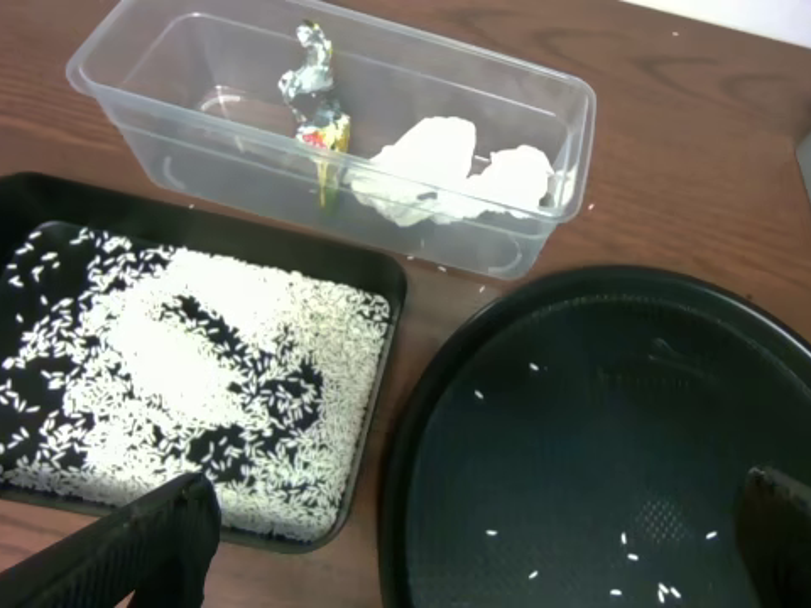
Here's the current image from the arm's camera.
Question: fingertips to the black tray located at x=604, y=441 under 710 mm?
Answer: yes

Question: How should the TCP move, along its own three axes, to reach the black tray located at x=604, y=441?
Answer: right: 85 mm, then down: 173 mm, then forward: 221 mm

